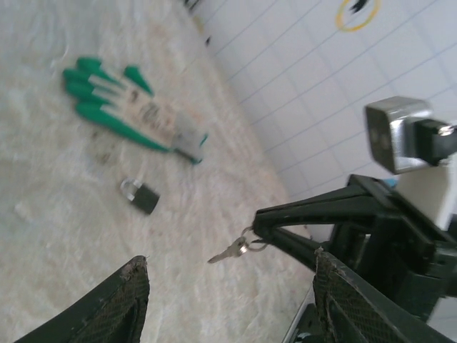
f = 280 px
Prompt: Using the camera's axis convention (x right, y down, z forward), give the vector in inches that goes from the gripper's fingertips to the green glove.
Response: -5.7, -5.0, 10.8

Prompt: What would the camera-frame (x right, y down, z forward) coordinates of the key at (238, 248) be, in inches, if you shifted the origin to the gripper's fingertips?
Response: 0.3, 0.9, 4.5

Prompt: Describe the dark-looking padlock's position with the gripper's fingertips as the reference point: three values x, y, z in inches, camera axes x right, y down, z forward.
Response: -4.2, -0.1, 10.0

